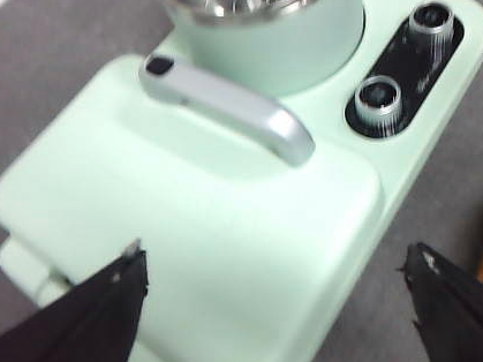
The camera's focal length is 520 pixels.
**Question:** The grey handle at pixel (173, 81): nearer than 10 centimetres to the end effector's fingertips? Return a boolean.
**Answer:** false

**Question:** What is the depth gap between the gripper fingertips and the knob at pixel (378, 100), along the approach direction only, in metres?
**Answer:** 0.259 metres

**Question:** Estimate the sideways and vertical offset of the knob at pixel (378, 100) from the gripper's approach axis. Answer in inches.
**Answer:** right: 2.8 inches / down: 1.5 inches

